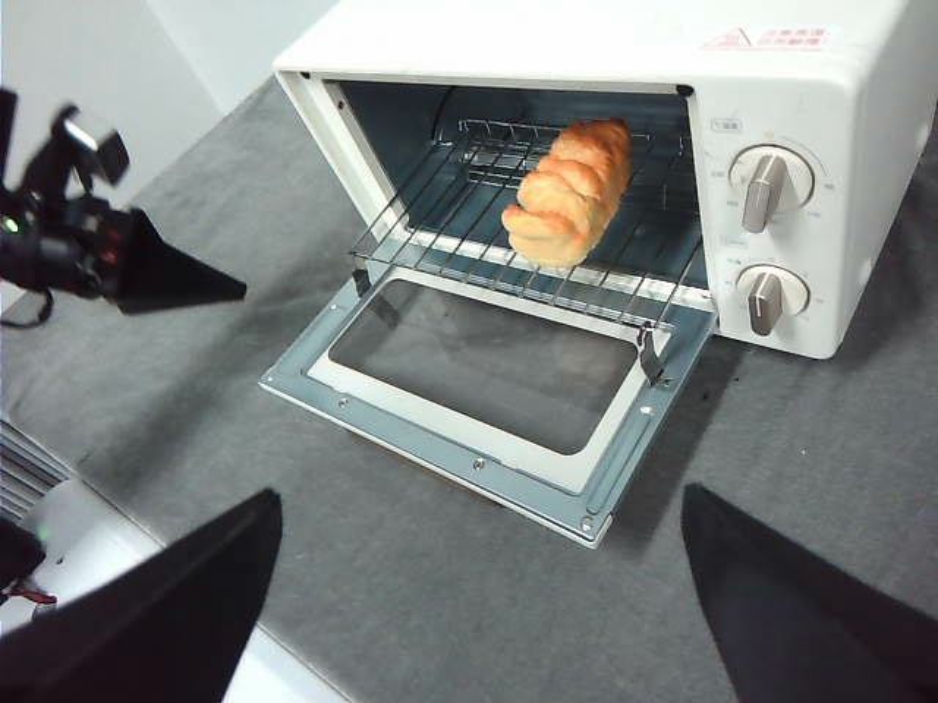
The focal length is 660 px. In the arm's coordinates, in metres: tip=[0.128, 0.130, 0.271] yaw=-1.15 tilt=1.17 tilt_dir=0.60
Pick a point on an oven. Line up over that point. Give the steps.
Oven: pixel (821, 176)
Where the gripper would land: below the picture
Error right in the picture ≈ 0.117 m
Error up in the picture ≈ 0.189 m
Picture right, in the arm's axes = (cos(yaw), sin(yaw)) = (cos(-1.15), sin(-1.15)) = (0.408, -0.913)
Picture up, in the arm's axes = (-sin(yaw), cos(yaw)) = (0.913, 0.408)
Move = error right * picture right + error up * picture up = 0.117 * (0.408, -0.913) + 0.189 * (0.913, 0.408) = (0.220, -0.030) m
Goal = tip + move = (0.128, 0.130) + (0.220, -0.030) = (0.348, 0.100) m
Length of the move = sqrt(0.220^2 + (-0.030)^2) = 0.222 m
Lined up to begin with (within 0.02 m)? 0.222 >= 0.02, so no
